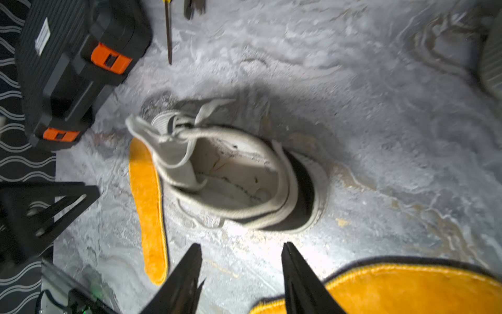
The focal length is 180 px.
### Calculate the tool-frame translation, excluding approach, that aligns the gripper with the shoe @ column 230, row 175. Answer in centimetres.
Shift 1.7 centimetres left and 3.2 centimetres down.

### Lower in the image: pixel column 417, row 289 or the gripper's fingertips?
In the image, pixel column 417, row 289 appears lower than the gripper's fingertips.

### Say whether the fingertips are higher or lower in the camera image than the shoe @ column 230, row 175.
In the camera image, the fingertips appear lower than the shoe @ column 230, row 175.

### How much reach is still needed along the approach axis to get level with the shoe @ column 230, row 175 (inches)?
The shoe @ column 230, row 175 is 4.7 inches ahead.

